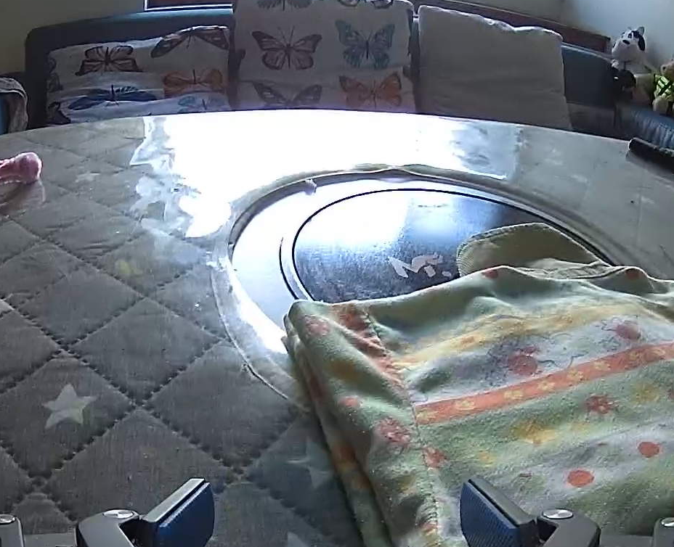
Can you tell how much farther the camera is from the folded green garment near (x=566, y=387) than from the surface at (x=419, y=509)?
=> 0.05 m
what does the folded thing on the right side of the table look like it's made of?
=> It looks like it's made of soft fabric.
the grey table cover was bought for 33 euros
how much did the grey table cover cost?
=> It cost 33 euros.
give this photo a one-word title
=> laundry
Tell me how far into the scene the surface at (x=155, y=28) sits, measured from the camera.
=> 1.61 m
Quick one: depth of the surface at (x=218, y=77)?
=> 1.65 m
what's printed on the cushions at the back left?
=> colourful butterflies
